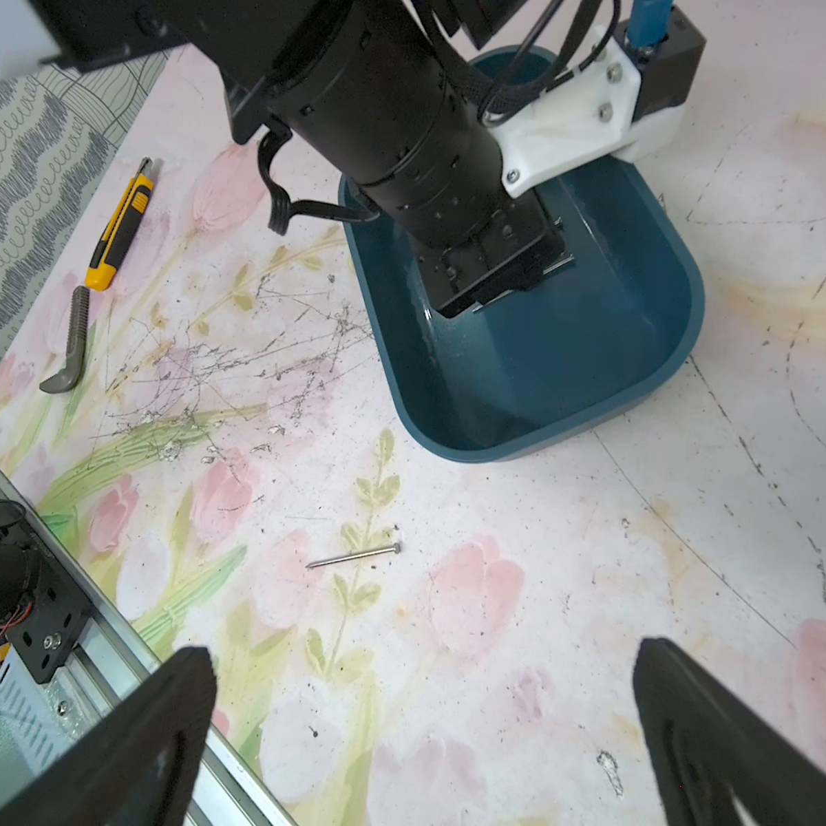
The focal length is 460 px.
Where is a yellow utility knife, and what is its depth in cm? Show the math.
Position in the image: (111, 250)
Edges: (93, 289), (149, 168)
Apparent size = √((149 − 93)² + (289 − 168)²) = 133 px
Actual size ≈ 14.9 cm
Depth = focal length × actual size ÷ apparent size = 460 × 14.9 ÷ 133 = 51.5 cm
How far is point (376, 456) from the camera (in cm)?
33.5
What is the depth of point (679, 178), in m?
0.302
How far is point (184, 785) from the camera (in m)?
0.085
